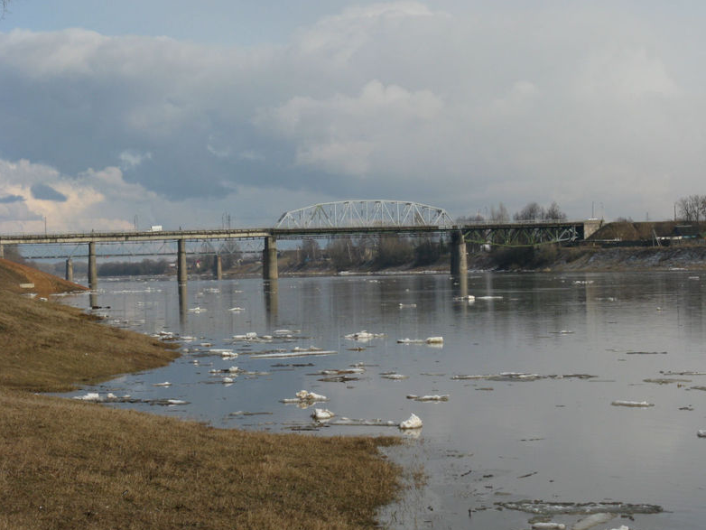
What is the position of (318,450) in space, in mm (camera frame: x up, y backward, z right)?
(-4380, -18296, -816)

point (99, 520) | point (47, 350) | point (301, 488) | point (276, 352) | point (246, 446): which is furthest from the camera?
point (276, 352)

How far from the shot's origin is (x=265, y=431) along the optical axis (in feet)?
70.2

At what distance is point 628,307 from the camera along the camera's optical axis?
6837 centimetres

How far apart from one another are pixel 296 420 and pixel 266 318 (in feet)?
163

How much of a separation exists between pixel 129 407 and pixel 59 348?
12.9 meters

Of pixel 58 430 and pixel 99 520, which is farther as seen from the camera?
pixel 58 430

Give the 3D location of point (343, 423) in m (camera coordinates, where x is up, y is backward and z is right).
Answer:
(-4.65, -22.72, -0.28)

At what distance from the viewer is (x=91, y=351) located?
3783 centimetres

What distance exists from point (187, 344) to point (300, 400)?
78.8ft

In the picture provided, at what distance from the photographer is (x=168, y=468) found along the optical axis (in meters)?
15.3

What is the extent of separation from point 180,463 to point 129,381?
17584 millimetres

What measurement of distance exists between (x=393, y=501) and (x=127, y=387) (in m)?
18.1

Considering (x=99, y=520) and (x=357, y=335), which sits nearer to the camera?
(x=99, y=520)

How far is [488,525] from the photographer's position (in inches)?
551

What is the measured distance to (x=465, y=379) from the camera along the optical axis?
30511 millimetres

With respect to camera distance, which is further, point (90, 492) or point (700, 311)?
point (700, 311)

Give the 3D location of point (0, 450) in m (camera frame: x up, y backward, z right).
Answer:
(-3.49, -14.62, -6.60)

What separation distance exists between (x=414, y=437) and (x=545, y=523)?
23.4ft

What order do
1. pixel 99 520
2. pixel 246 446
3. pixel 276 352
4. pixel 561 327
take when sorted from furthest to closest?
pixel 561 327 > pixel 276 352 > pixel 246 446 > pixel 99 520

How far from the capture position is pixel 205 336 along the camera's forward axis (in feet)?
180

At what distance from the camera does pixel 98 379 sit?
32502mm

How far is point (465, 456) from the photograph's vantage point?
18.8 m
